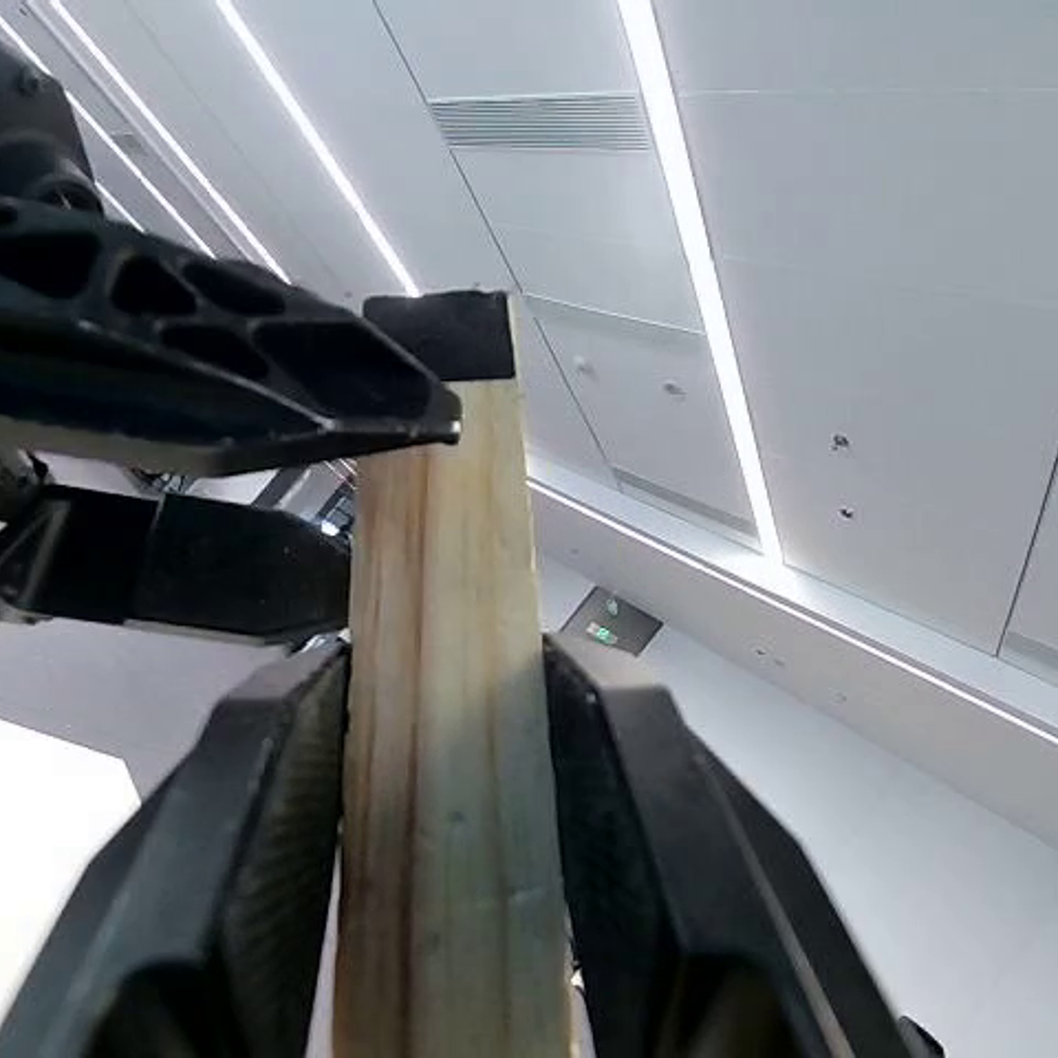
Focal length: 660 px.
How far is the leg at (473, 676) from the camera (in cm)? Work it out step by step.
Real span ≈ 2.6 cm
Endpoints: (353, 676), (543, 676)
Span in pixels = 543 − 353 = 190 px
Depth = focal length × real span / span in pixels = 660 × 2.6 / 190 = 9.0 cm
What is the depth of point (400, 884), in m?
0.08
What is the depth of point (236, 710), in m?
0.07
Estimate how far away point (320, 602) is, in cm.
15.0
